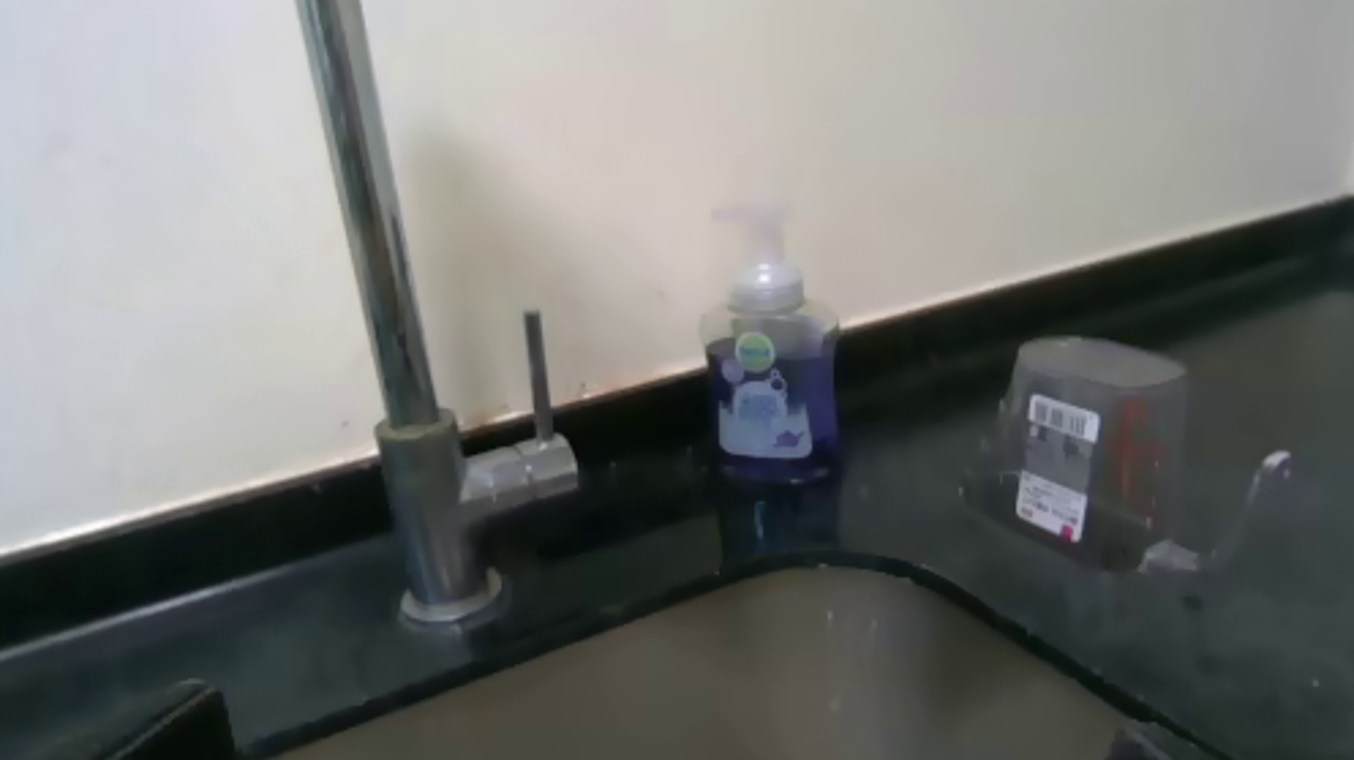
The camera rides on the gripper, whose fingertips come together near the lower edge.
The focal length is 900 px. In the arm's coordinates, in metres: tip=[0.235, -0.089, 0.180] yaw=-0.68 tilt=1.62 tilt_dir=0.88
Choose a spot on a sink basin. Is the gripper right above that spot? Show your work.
Sink basin: pixel (796, 755)
Where the gripper would land: below the image
Gap right in the image ≈ 0.022 m
Gap up in the image ≈ 0.304 m
Image right, in the arm's axes = (cos(yaw), sin(yaw)) = (cos(-0.68), sin(-0.68)) = (0.778, -0.629)
Image up, in the arm's axes = (-sin(yaw), cos(yaw)) = (0.629, 0.778)
Move = gap right × image right + gap up × image up = 0.022 × (0.778, -0.629) + 0.304 × (0.629, 0.778) = (0.208, 0.223) m
New position = tip + move = (0.235, -0.089) + (0.208, 0.223) = (0.443, 0.134) m
Length of the move = √(0.208² + 0.223²) = 0.305 m
Lined up (within 0.02 m)? 0.305 ≥ 0.02, so no
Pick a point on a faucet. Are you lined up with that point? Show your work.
Faucet: pixel (453, 488)
Where the gripper would land: below the image
Gap right in the image ≈ -0.120 m
Gap up in the image ≈ 0.289 m
Image right, in the arm's axes = (cos(yaw), sin(yaw)) = (cos(-0.68), sin(-0.68)) = (0.778, -0.629)
Image up, in the arm's axes = (-sin(yaw), cos(yaw)) = (0.629, 0.778)
Move = gap right × image right + gap up × image up = -0.120 × (0.778, -0.629) + 0.289 × (0.629, 0.778) = (0.088, 0.300) m
New position = tip + move = (0.235, -0.089) + (0.088, 0.300) = (0.323, 0.211) m
Length of the move = √(0.088² + 0.300²) = 0.313 m
Lined up (within 0.02 m)? 0.313 ≥ 0.02, so no
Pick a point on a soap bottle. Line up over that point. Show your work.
Soap bottle: pixel (766, 328)
Where the gripper would land: below the image
Gap right in the image ≈ 0.038 m
Gap up in the image ≈ 0.420 m
Image right, in the arm's axes = (cos(yaw), sin(yaw)) = (cos(-0.68), sin(-0.68)) = (0.778, -0.629)
Image up, in the arm's axes = (-sin(yaw), cos(yaw)) = (0.629, 0.778)
Move = gap right × image right + gap up × image up = 0.038 × (0.778, -0.629) + 0.420 × (0.629, 0.778) = (0.294, 0.303) m
New position = tip + move = (0.235, -0.089) + (0.294, 0.303) = (0.529, 0.214) m
Length of the move = √(0.294² + 0.303²) = 0.422 m
Lined up before moving (within 0.02 m)? 0.422 ≥ 0.02, so no
